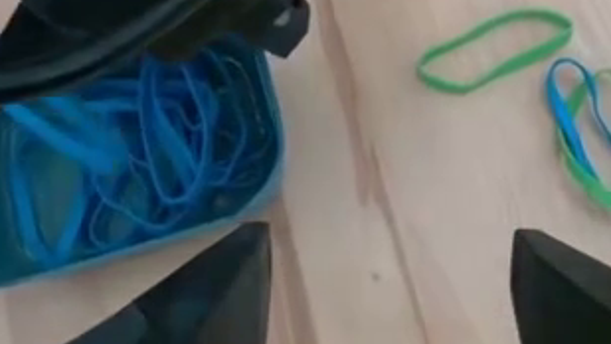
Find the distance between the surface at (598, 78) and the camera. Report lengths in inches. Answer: 12
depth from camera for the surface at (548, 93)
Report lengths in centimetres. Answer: 30
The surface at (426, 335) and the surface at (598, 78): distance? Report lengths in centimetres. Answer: 15
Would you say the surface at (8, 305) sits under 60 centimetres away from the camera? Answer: Yes
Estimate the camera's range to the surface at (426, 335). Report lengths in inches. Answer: 11
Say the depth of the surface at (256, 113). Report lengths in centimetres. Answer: 30
